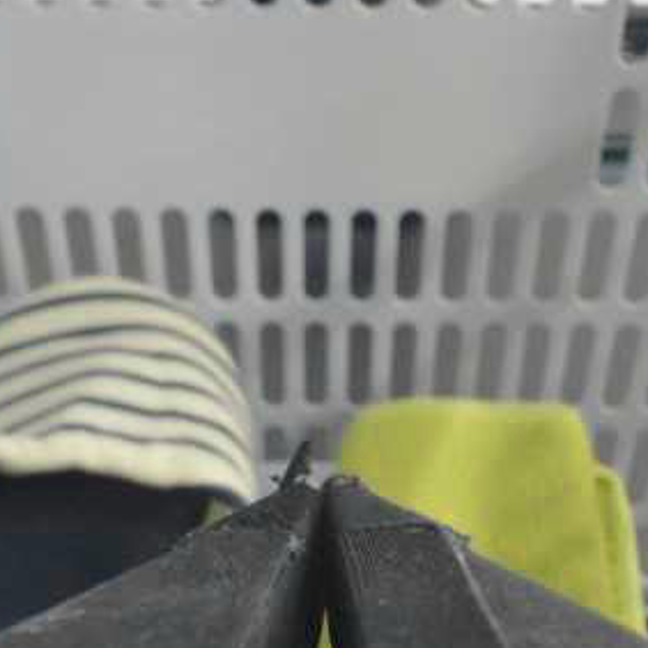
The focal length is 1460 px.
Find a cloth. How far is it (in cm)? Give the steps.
Position in the image: (506, 495)
Edges: (380, 404), (635, 537)
Apparent span = sqrt((635 - 380)**2 + (537 - 404)**2) = 288 px
Physical span ~ 9.2 cm
Depth = focal length * physical span / apparent span = 1460 * 9.2 / 288 = 46.6 cm
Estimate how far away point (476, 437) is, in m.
0.457
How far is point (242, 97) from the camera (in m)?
0.439
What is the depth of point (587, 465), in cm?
44.6
